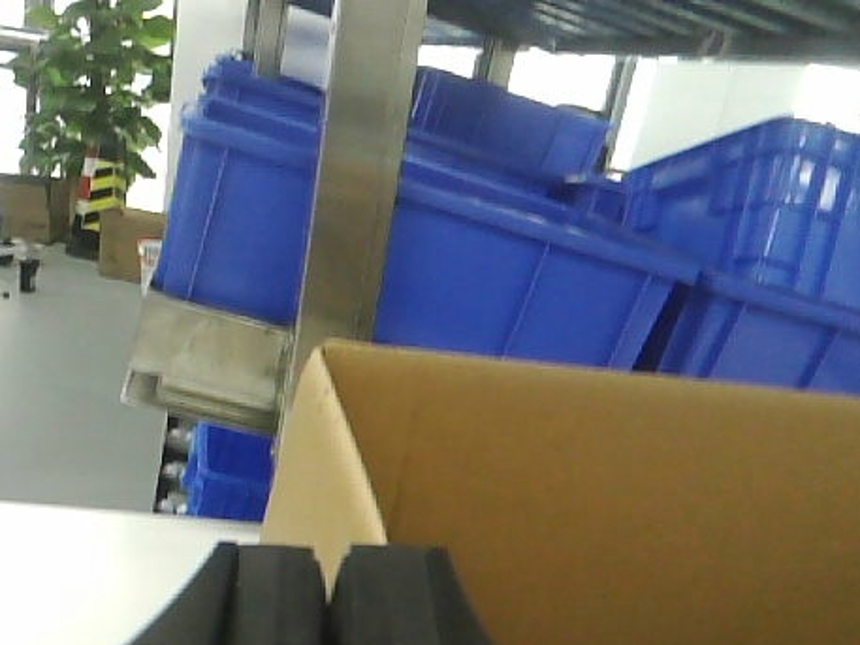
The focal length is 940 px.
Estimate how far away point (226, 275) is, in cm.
82.6
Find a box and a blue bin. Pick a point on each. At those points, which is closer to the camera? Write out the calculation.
Box: at (693, 559), depth ~ 50.1 cm
Blue bin: at (817, 211), depth ~ 83.2 cm
Comparison: 50.1 < 83.2
Answer: box
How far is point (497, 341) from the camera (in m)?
0.832
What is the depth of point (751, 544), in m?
0.502
